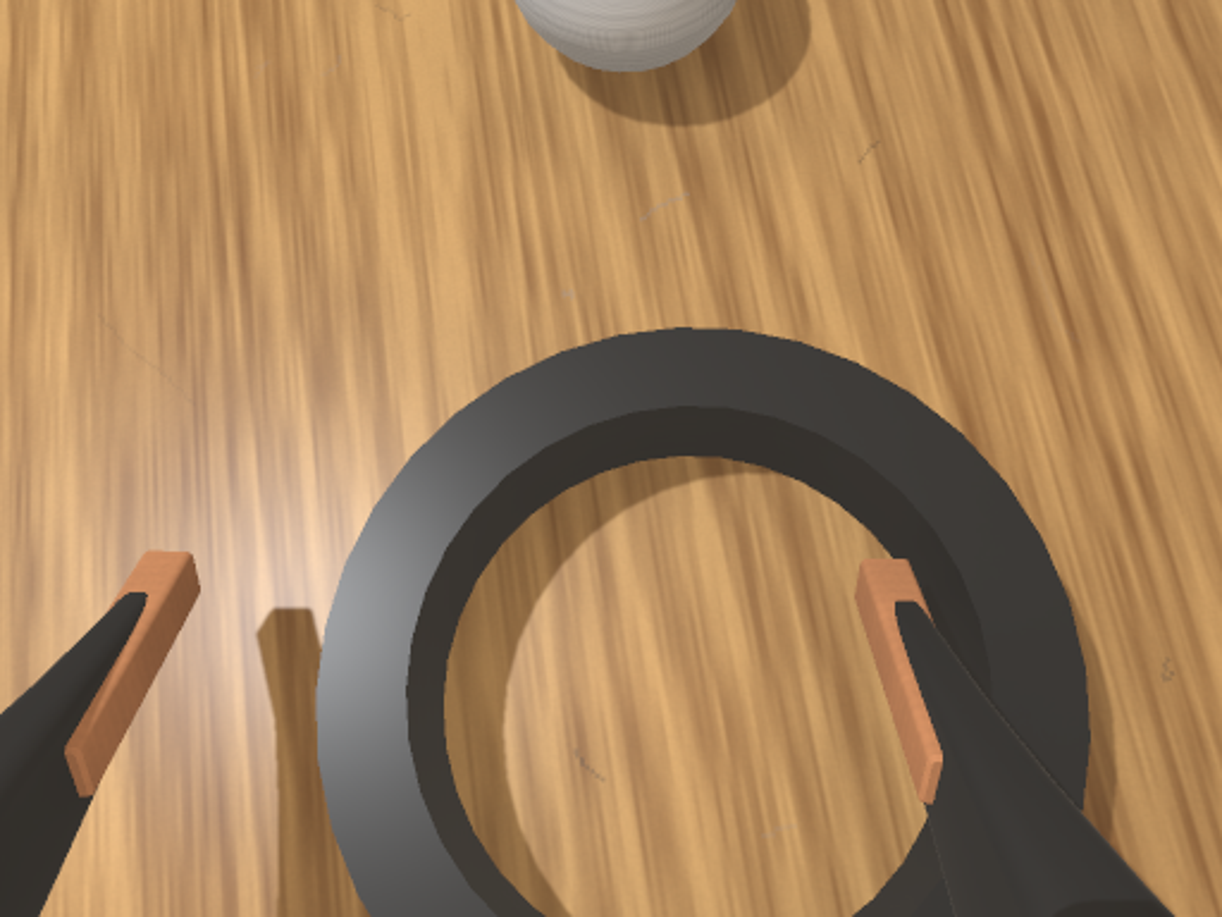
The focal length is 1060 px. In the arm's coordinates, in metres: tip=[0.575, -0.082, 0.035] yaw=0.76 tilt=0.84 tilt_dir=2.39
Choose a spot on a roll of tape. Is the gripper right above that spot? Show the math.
Roll of tape: at (628, 423)
Going straight down, the gripper lands at: (544, 598)
Offset right in the picture ~ 0.014 m
Offset up in the picture ~ 0.022 m
Picture right, in the arm's axes = (cos(yaw), sin(yaw)) = (cos(0.76), sin(0.76)) = (0.725, 0.689)
Picture up, in the arm's axes = (-sin(yaw), cos(yaw)) = (-0.689, 0.725)
Move = offset right * picture right + offset up * picture up = 0.014 * (0.725, 0.689) + 0.022 * (-0.689, 0.725) = (-0.005, 0.026) m
Goal = tip + move = (0.575, -0.082) + (-0.005, 0.026) = (0.570, -0.056) m
Length of the move = sqrt((-0.005)**2 + 0.026**2) = 0.026 m
Lined up (within 0.02 m)? 0.026 >= 0.02, so no
